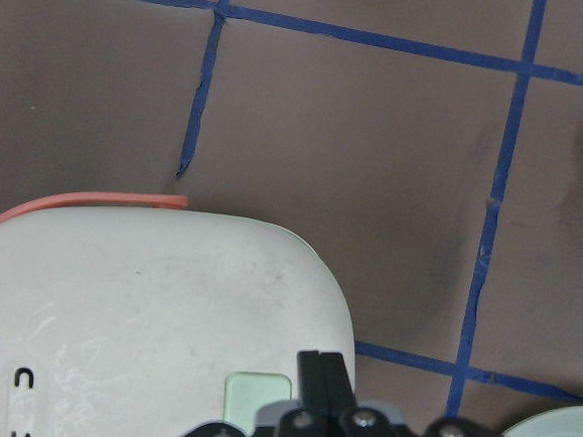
Question: Camera distance of the button located at (257, 398)?
Answer: Approx. 18.3 cm

Question: Camera distance of pixel (75, 331)?
Answer: Approx. 18.4 cm

Question: Distance from camera: which is greater, pixel (380, 425) or pixel (16, 200)?
Answer: Pixel (16, 200)

